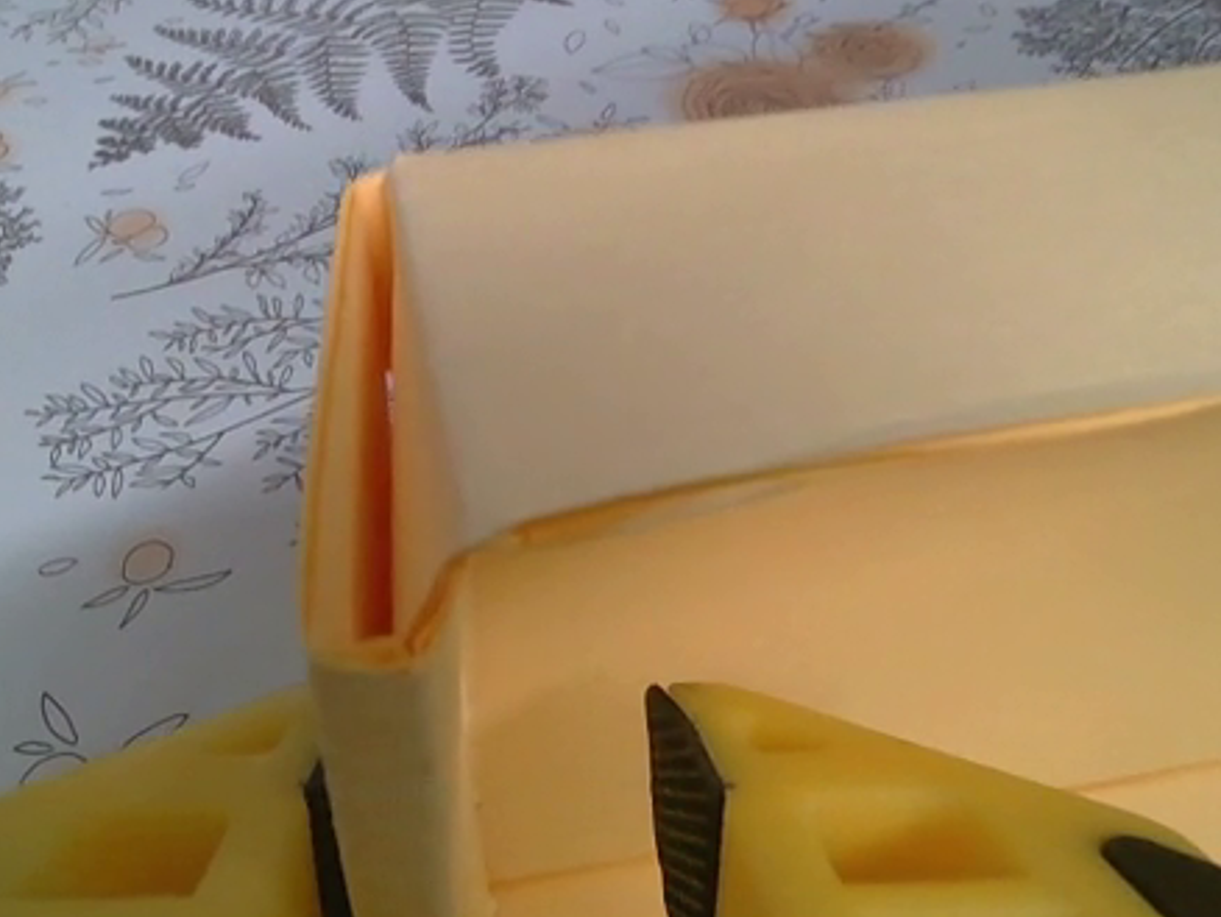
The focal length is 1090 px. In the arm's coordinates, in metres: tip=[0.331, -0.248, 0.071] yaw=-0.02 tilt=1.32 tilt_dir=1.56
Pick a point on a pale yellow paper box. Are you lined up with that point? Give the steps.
Pale yellow paper box: at (879, 416)
Where the gripper would land, going straight down: (515, 733)
Offset right in the image: about 0.021 m
Offset up in the image: about -0.008 m (measured in the arm's xy plane; from this camera angle, the point appears above the landing spot)
Image right, in the arm's axes = (cos(yaw), sin(yaw)) = (cos(-0.02), sin(-0.02)) = (1.000, -0.020)
Image up, in the arm's axes = (-sin(yaw), cos(yaw)) = (0.020, 1.000)
Move = offset right * image right + offset up * image up = 0.021 * (1.000, -0.020) + (-0.008) * (0.020, 1.000) = (0.021, -0.008) m
New position = tip + move = (0.331, -0.248) + (0.021, -0.008) = (0.352, -0.256) m
Distance to move = sqrt(0.021^2 + (-0.008)^2) = 0.022 m
Lined up (within 0.02 m)? 0.022 >= 0.02, so no
